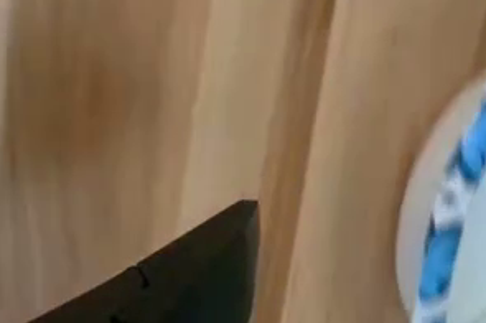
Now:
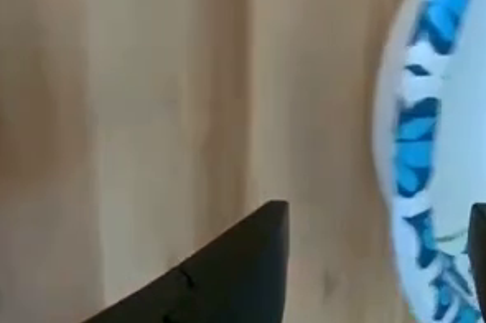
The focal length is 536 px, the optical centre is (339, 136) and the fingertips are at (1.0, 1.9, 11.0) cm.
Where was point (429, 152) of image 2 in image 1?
[450, 267]
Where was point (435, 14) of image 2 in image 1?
[469, 151]
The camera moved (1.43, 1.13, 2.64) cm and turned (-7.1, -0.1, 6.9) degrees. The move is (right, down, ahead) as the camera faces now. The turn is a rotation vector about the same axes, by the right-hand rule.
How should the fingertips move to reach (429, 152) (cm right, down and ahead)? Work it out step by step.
In image 1: (450, 267)
Lens distortion: small
Corrected for the turn = (450, 267) rotated by (7.1, 0.1, -6.9) degrees = (459, 185)
Parallax in y = 185 - 152 = 33 px
Pixels from centre = 185 - 136 = 49 px
Depth = (focal length * move down - pixels from centre * move ahead) / parallax = (536 * 1.13 - 49 * 2.64) / 33 = (605.68 - 129.36) / 33 = 476.32 / 33 = 14.4 cm
Right of the camera = (x - centre x) * depth / focal length = (429 - 339) * 14.4 / 536 = 2.4 cm
Down from the camera = (y - centre y) * depth / focal length = (152 - 136) * 14.4 / 536 = 0.4 cm
Offset = (right, down, depth) - fingertips = (2.4, 0.4, 14.4) - (1.0, 1.9, 11.0) = (1.4, -1.5, 3.4) cm
Between the fingers? no
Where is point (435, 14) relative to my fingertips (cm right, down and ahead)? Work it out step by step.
In image 1: (469, 151)
Lens distortion: small
Corrected for the turn = (469, 151) rotated by (7.1, 0.1, -6.9) degrees = (468, 69)
Parallax in y = 69 - 14 = 55 px
Pixels from centre = 69 - 136 = -67 px
Depth = (focal length * move down - pixels from centre * move ahead) / parallax = (536 * 1.13 - (-67) * 2.64) / 55 = (605.68 - (-176.88)) / 55 = 782.56 / 55 = 14.2 cm
Right of the camera = (x - centre x) * depth / focal length = (435 - 339) * 14.2 / 536 = 2.5 cm
Down from the camera = (y - centre y) * depth / focal length = (14 - 136) * 14.2 / 536 = -3.2 cm
Offset = (right, down, depth) - fingertips = (2.5, -3.2, 14.2) - (1.0, 1.9, 11.0) = (1.5, -5.1, 3.2) cm
Between the fingers? no
